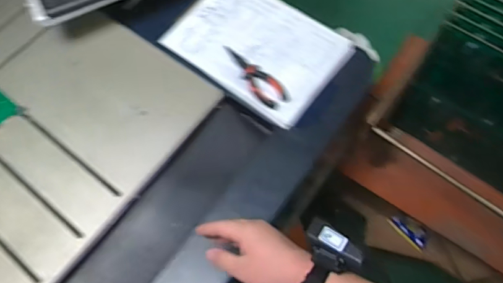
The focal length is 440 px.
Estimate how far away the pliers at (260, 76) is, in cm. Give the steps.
Edges: (224, 46), (279, 101)
True size across the line of sight ~ 14.0 cm
Size in the image = sqrt((279 - 224)**2 + (101 - 46)**2) = 78 px
Depth = focal length * true size / size in the image = 440 * 14.0 / 78 = 79.0 cm
